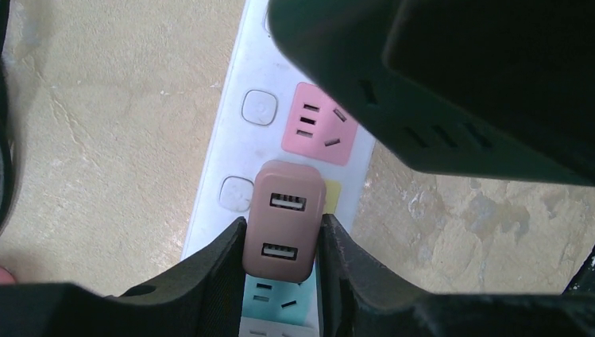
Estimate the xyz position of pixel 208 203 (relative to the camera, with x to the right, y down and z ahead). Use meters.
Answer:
(-0.041, 0.016, 0.159)

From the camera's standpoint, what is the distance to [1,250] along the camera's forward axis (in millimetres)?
178

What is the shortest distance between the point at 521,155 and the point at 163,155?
0.557 feet

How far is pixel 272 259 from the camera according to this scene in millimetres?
125

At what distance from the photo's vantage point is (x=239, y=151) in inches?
6.14

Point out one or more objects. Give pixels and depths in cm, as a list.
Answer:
- white power strip (229, 149): 15.5 cm
- pink USB plug (283, 212): 12.3 cm

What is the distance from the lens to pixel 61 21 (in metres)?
0.170

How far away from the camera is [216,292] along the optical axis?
89 mm

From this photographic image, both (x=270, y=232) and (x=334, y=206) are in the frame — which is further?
(x=334, y=206)

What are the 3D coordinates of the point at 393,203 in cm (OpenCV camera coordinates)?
(5.8, 2.1, 20.4)

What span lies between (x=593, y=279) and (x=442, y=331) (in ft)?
0.900

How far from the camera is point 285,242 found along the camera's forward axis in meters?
0.125

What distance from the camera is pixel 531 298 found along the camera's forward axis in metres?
0.033

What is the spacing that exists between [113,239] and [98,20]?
0.114m

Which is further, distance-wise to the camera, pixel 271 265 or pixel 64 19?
pixel 64 19

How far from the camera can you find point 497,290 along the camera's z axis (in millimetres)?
220

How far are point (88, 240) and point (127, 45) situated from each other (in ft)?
0.342

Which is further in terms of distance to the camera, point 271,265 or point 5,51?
point 5,51
